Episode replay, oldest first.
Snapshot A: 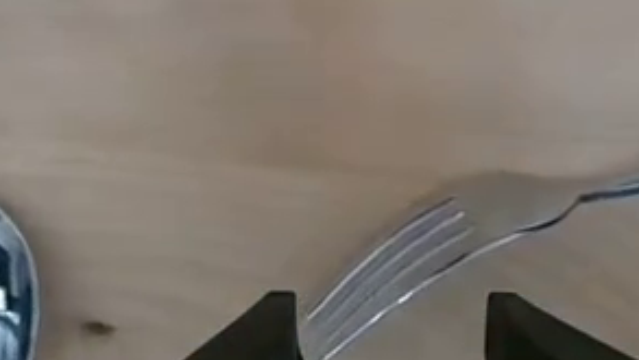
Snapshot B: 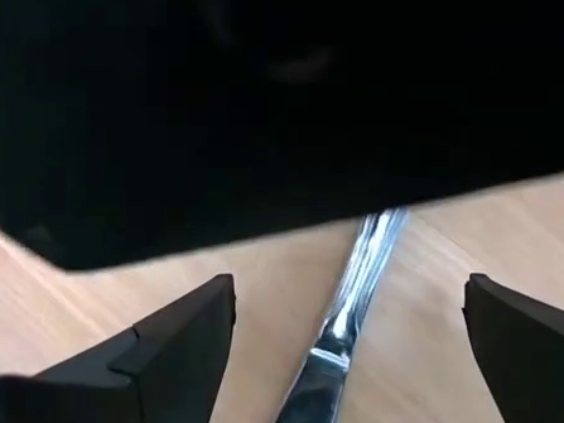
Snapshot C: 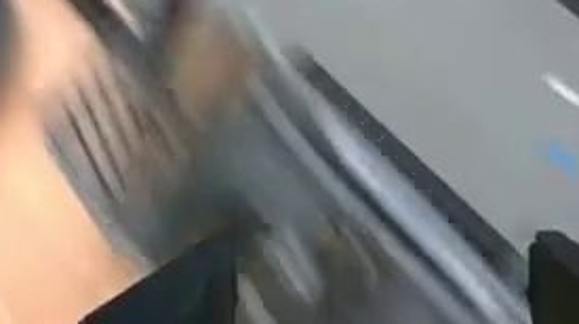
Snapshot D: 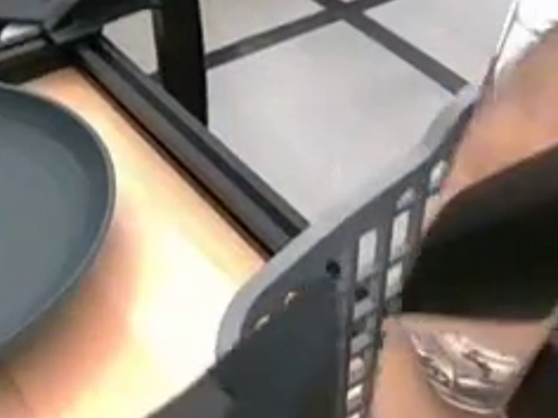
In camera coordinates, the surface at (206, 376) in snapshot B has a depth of 8.5 centimetres.
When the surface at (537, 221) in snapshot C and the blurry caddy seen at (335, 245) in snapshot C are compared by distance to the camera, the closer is the blurry caddy seen at (335, 245) in snapshot C.
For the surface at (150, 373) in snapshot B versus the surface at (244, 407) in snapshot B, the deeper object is the surface at (244, 407) in snapshot B.
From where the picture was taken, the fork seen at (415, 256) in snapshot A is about 13.2 centimetres away.
